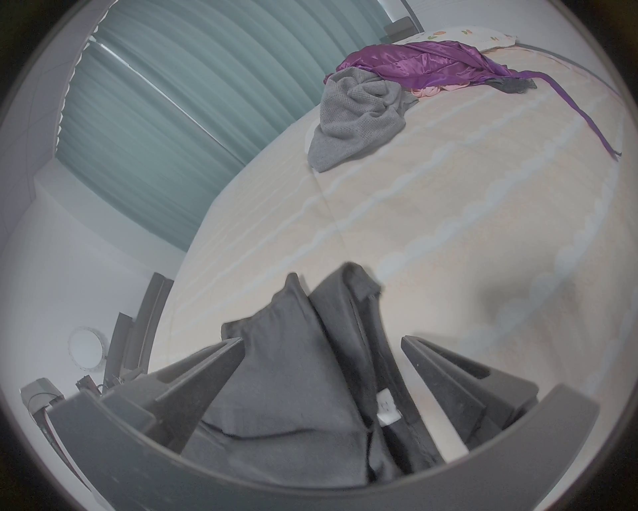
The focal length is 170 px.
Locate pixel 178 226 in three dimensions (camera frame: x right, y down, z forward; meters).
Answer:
(-1.837, -0.376, 1.854)

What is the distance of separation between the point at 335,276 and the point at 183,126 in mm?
1854

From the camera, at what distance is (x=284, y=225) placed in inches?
10.64

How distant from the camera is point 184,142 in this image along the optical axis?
1.128 m

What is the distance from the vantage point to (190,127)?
41.16 inches

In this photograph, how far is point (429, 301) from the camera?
10.3 cm

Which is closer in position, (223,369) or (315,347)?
(223,369)

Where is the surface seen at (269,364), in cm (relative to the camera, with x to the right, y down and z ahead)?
(-4.9, 10.9, 15.2)

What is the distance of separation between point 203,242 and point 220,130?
3.770 feet

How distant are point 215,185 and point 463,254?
1.938 m

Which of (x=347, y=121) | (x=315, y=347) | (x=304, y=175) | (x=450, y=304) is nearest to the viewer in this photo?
(x=450, y=304)

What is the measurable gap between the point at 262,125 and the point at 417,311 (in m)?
1.597

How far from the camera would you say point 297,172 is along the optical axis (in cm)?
35.9

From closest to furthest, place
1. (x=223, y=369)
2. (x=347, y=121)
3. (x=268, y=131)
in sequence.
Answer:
(x=223, y=369)
(x=347, y=121)
(x=268, y=131)

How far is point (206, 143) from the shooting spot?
1.183 metres

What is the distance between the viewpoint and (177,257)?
6.959ft

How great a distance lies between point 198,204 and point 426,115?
2128mm

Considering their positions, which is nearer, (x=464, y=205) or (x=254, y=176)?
(x=464, y=205)

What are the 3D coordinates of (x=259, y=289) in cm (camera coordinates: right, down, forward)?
(-8.1, 4.7, 22.6)

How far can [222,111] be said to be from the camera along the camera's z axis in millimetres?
1014

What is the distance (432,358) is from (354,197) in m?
0.181

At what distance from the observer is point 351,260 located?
0.160 m

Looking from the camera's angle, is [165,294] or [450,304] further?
[165,294]
